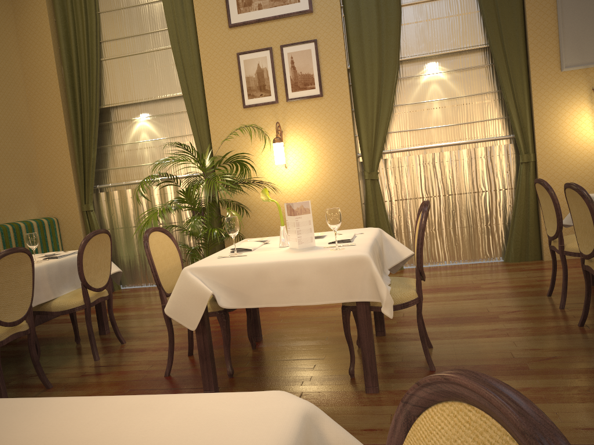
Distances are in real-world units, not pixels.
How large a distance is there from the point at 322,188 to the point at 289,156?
0.52m

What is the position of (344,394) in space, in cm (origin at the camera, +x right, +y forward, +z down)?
(25, 274, 92)

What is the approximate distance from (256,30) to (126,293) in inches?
136

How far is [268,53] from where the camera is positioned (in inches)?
225

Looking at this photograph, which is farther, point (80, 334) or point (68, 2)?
point (68, 2)

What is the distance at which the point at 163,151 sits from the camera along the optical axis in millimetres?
6377

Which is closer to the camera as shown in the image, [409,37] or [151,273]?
[409,37]

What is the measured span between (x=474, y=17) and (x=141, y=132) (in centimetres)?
405

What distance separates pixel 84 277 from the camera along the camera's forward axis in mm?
3754

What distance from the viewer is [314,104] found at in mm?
5693

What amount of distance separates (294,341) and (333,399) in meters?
1.04

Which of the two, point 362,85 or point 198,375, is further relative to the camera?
point 362,85

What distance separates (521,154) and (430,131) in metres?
0.97

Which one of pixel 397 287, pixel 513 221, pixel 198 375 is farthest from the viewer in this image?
pixel 513 221

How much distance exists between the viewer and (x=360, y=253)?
8.59 ft

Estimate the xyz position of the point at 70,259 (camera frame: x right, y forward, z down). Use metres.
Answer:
(-1.79, 4.07, 0.29)

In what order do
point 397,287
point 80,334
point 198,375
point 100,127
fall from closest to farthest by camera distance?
point 397,287 → point 198,375 → point 80,334 → point 100,127

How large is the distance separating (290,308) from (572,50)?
3758mm

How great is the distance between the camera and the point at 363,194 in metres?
5.88

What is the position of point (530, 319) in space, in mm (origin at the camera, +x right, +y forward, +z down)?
(1629, 3590, 678)

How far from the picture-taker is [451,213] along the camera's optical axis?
569 cm

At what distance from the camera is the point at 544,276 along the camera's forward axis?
4.74 metres

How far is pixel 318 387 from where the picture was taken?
2863mm
